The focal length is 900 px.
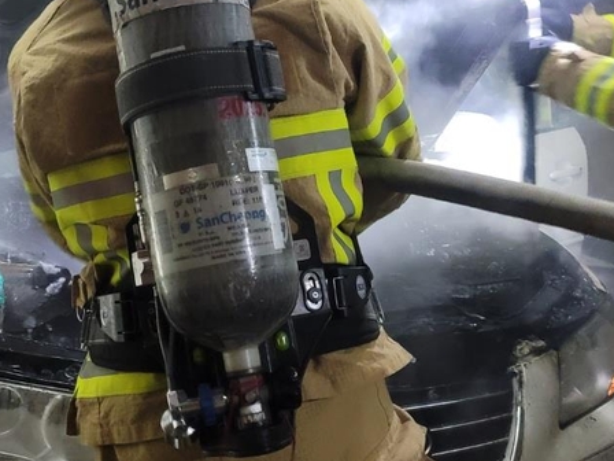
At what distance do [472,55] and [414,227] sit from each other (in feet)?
2.17

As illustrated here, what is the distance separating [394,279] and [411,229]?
511 millimetres

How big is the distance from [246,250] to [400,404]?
1.10m

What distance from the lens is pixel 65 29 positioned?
1461 mm

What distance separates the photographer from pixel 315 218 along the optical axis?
4.75 ft

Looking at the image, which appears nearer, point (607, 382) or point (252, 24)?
point (252, 24)

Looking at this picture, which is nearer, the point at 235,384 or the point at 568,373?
the point at 235,384

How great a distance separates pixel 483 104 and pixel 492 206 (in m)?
2.18

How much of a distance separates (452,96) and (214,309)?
7.59ft

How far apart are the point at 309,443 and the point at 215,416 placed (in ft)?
0.64

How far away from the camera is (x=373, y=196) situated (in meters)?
1.72

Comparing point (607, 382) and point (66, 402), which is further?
point (607, 382)

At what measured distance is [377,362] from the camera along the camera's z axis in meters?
1.51

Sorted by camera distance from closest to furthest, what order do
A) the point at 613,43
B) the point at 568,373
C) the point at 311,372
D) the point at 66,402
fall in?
1. the point at 311,372
2. the point at 66,402
3. the point at 568,373
4. the point at 613,43

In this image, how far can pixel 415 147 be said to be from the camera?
1.73 m

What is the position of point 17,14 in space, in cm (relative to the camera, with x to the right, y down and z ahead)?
(-103, -77, 308)

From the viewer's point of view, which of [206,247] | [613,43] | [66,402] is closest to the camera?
[206,247]

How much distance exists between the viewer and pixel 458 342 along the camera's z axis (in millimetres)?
2374

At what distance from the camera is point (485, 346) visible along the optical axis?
7.80 ft

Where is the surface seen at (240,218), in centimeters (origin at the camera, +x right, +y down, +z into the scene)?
(-9, -2, 122)

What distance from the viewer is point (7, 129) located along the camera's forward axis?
342cm

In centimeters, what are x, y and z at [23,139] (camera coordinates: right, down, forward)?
(-48, -15, 147)

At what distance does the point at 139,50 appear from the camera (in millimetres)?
1244
